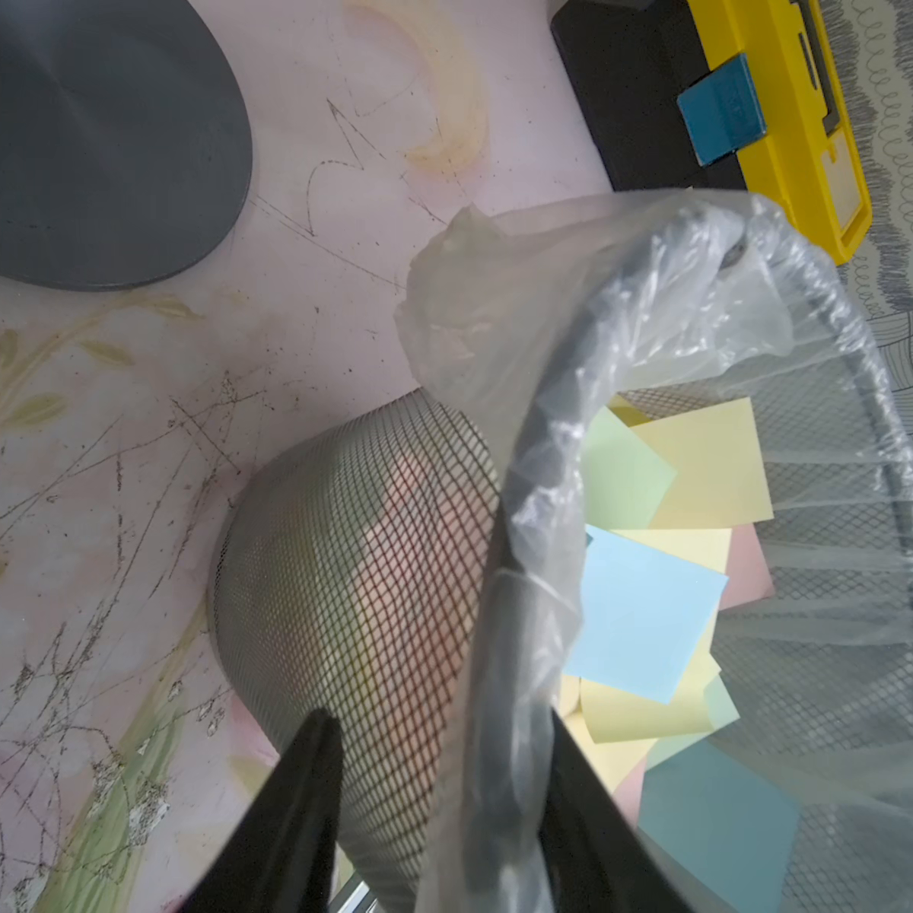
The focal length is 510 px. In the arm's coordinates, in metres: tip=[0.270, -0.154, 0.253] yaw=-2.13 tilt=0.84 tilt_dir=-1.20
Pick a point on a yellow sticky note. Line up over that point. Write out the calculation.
Yellow sticky note: pixel (701, 546)
Going straight down, the gripper lands at: (281, 652)
Gap right in the picture ≈ 0.157 m
Gap up in the picture ≈ 0.031 m
Picture right, in the arm's axes = (cos(yaw), sin(yaw)) = (cos(-2.13), sin(-2.13)) = (-0.531, -0.848)
Picture up, in the arm's axes = (-sin(yaw), cos(yaw)) = (0.848, -0.531)
Move = gap right · picture right + gap up · picture up = 0.157 · (-0.531, -0.848) + 0.031 · (0.848, -0.531) = (-0.057, -0.150) m
Goal = tip + move = (0.270, -0.154) + (-0.057, -0.150) = (0.213, -0.304) m
Distance to move = √((-0.057)² + (-0.150)²) = 0.160 m
Already lined up (within 0.02 m)? 0.160 ≥ 0.02, so no
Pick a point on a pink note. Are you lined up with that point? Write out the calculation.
Pink note: pixel (752, 584)
Going straight down, the gripper lands at: (281, 652)
Gap right in the picture ≈ 0.194 m
Gap up in the picture ≈ 0.015 m
Picture right, in the arm's axes = (cos(yaw), sin(yaw)) = (cos(-2.13), sin(-2.13)) = (-0.531, -0.848)
Picture up, in the arm's axes = (-sin(yaw), cos(yaw)) = (0.848, -0.531)
Move = gap right · picture right + gap up · picture up = 0.194 · (-0.531, -0.848) + 0.015 · (0.848, -0.531) = (-0.090, -0.172) m
Goal = tip + move = (0.270, -0.154) + (-0.090, -0.172) = (0.180, -0.326) m
Distance to move = √((-0.090)² + (-0.172)²) = 0.194 m
Lined up (within 0.02 m)? 0.194 ≥ 0.02, so no
